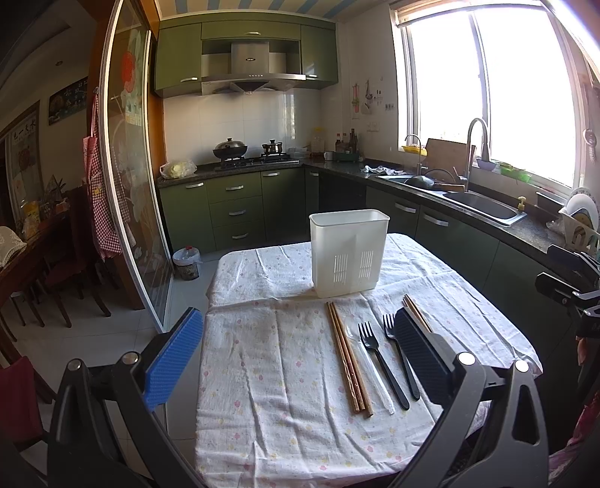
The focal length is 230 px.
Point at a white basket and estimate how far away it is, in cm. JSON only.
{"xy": [347, 241], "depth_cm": 40.3}
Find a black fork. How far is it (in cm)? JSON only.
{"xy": [367, 338], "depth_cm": 35.0}
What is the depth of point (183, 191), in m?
1.691
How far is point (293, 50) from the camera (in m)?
1.724
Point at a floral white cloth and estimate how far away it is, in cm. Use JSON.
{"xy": [276, 420], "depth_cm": 23.0}
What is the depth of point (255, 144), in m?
2.268
